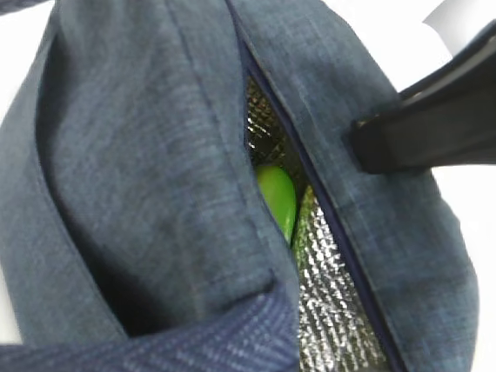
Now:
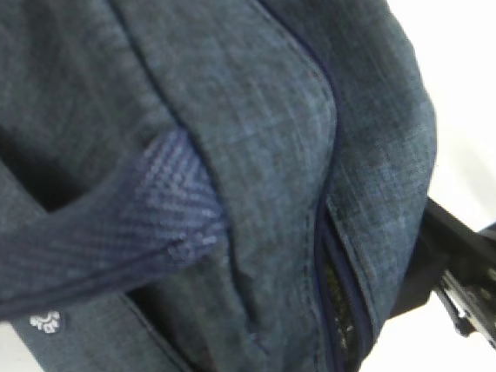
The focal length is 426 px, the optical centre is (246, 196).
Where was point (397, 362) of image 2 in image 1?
out of view
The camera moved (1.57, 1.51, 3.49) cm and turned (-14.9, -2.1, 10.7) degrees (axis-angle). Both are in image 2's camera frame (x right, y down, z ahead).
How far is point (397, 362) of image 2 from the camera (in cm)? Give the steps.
Match in image 1: out of view, so can't triangulate
Depth by eye ≈ 30.2 cm
